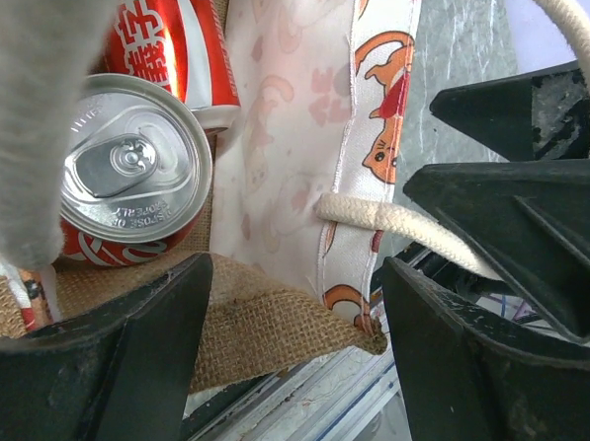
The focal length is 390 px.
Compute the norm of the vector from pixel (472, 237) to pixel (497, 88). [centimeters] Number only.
9.9

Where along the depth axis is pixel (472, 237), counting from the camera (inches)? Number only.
5.5

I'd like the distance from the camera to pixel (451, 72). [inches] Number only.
17.2

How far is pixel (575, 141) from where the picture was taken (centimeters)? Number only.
19.4

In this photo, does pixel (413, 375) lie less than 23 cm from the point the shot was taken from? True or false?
true

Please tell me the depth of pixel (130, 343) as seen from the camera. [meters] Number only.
0.075

